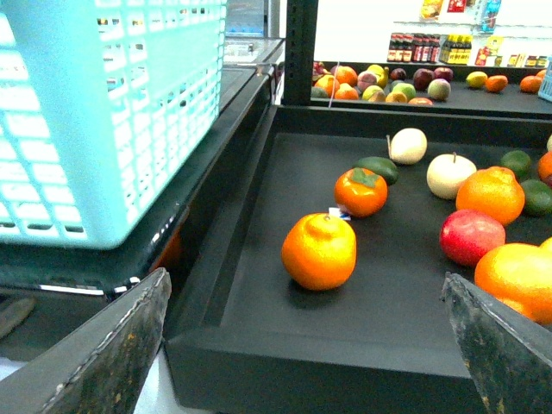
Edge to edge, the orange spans 9.5 centimeters.
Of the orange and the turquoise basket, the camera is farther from the orange.
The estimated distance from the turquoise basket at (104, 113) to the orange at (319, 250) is 29.0 centimeters.
